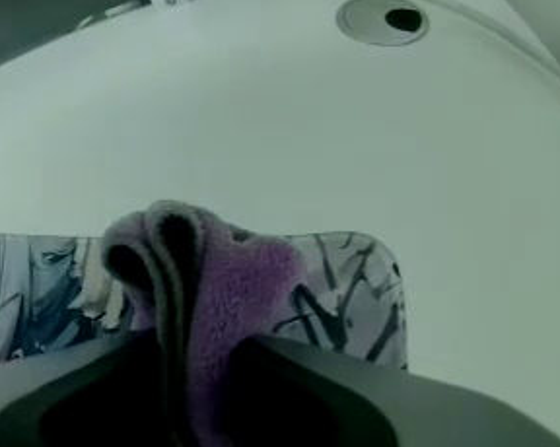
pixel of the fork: No fork in this image
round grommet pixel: (380,16)
